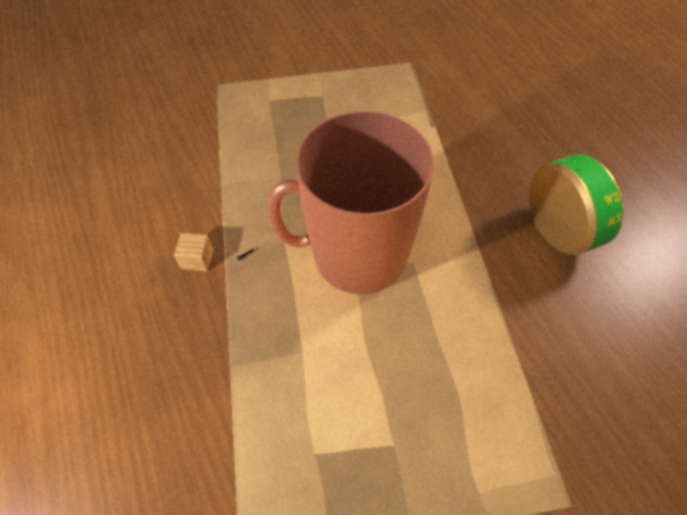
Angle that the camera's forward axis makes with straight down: 31°
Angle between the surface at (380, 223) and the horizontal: 90°
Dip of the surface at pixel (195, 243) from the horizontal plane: 0°
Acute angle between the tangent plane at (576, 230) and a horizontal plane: 90°
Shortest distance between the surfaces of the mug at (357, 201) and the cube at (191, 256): 7 cm
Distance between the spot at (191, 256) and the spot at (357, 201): 16 cm
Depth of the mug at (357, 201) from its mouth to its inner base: 12 cm
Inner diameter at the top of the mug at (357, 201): 10 cm
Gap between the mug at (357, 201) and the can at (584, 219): 12 cm
